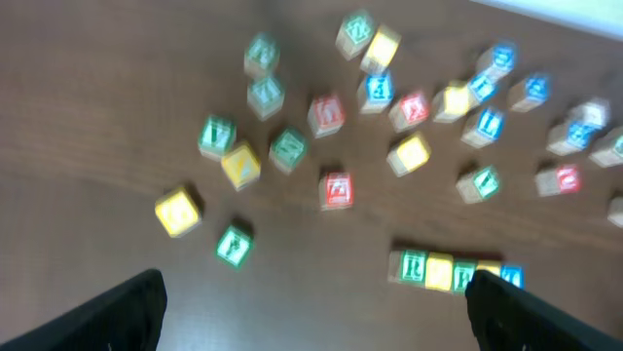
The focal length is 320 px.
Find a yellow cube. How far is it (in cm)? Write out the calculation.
Pixel: (178, 214)
Opposite edges: (161, 223), (193, 202)
Apparent size = sqrt((193 - 161)^2 + (223 - 202)^2) = 38 px
Actual size ≈ 3.4 cm
Distance from the camera = focal length * actual size / apparent size = 320 * 3.4 / 38 = 28.6 cm
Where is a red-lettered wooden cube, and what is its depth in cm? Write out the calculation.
Pixel: (410, 110)
Opposite edges: (390, 120), (427, 103)
Apparent size = sqrt((427 - 390)^2 + (120 - 103)^2) = 41 px
Actual size ≈ 4.8 cm
Distance from the camera = focal length * actual size / apparent size = 320 * 4.8 / 41 = 37.5 cm
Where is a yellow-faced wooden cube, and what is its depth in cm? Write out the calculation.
Pixel: (238, 162)
Opposite edges: (231, 151), (251, 181)
Apparent size = sqrt((251 - 231)^2 + (181 - 151)^2) = 36 px
Actual size ≈ 3.7 cm
Distance from the camera = focal length * actual size / apparent size = 320 * 3.7 / 36 = 32.9 cm
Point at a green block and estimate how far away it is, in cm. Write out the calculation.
Pixel: (235, 247)
Opposite edges: (225, 261), (243, 231)
Apparent size = sqrt((243 - 225)^2 + (261 - 231)^2) = 35 px
Actual size ≈ 3.3 cm
Distance from the camera = focal length * actual size / apparent size = 320 * 3.3 / 35 = 30.2 cm
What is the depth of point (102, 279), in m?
0.30
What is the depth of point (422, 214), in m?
0.38
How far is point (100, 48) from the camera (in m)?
0.35
